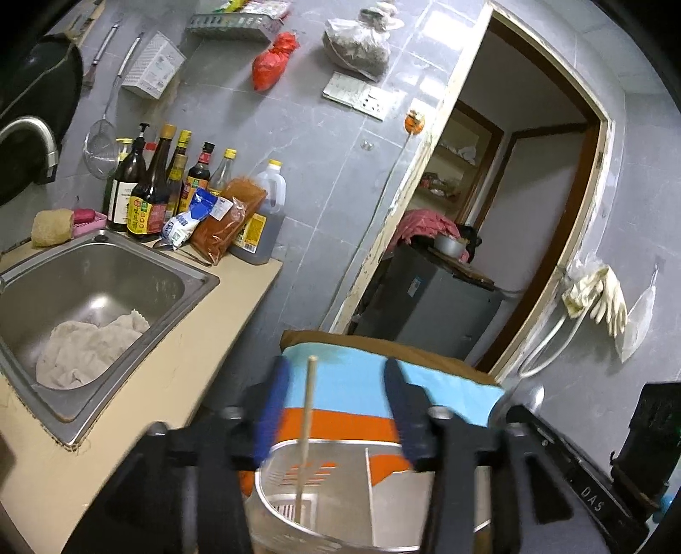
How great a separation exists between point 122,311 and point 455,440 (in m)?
0.629

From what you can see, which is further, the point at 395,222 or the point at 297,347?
the point at 395,222

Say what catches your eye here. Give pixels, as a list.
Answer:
- pale wooden chopstick [305, 439]
- perforated metal utensil holder [341, 503]

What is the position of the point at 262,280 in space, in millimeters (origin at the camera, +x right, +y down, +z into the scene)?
(-164, -37, 564)

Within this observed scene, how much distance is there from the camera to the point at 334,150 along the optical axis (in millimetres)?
590

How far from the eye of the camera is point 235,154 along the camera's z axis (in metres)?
0.563

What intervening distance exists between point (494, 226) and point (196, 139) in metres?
1.734

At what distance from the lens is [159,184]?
0.438 m

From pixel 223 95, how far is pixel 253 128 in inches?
5.92

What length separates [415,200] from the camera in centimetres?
189.0

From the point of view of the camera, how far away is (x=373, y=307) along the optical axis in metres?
1.653

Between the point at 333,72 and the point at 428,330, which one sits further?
the point at 428,330

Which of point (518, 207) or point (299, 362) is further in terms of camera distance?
point (518, 207)

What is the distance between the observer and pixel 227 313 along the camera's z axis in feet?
1.330

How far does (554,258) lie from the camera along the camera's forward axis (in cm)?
76.9

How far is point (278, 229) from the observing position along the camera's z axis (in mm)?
622

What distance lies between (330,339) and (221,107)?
2.192 ft

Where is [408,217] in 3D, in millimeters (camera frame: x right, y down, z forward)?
(498, -553, 1720)
